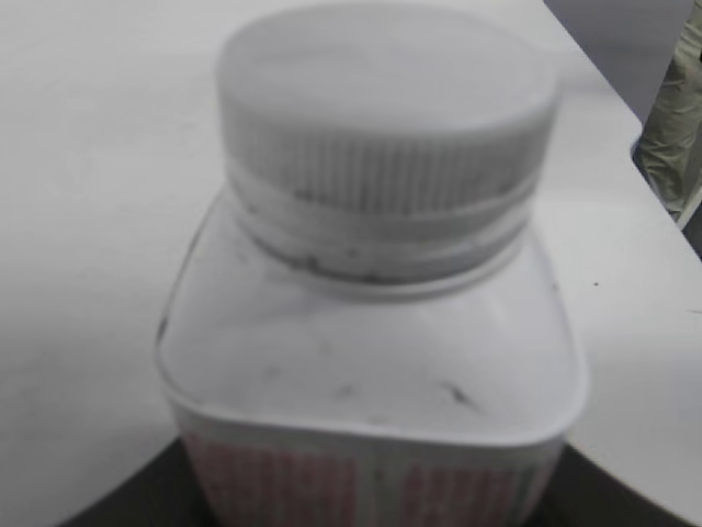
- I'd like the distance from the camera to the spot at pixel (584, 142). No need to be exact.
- About 32 cm
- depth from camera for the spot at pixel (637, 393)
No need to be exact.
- About 18 cm
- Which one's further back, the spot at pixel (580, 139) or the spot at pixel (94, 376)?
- The spot at pixel (580, 139)
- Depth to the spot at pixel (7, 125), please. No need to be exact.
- About 21 cm
